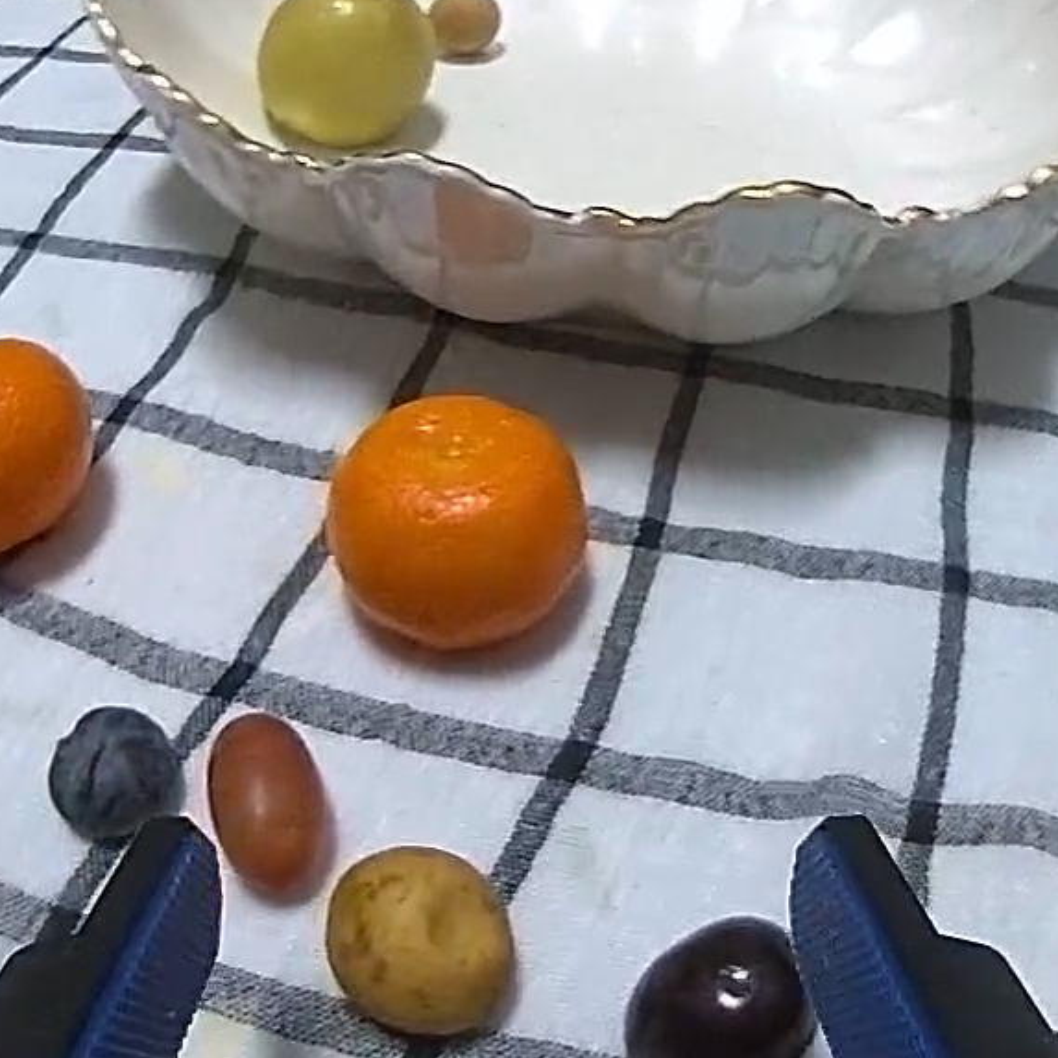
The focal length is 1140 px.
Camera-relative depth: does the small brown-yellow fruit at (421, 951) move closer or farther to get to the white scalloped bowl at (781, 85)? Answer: farther
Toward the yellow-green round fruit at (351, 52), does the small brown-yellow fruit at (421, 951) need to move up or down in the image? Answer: up
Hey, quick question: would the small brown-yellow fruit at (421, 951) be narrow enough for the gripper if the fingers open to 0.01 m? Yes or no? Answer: no
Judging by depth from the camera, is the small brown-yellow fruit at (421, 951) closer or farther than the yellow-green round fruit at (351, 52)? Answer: closer
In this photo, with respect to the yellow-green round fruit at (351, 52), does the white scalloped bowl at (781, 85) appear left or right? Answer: right
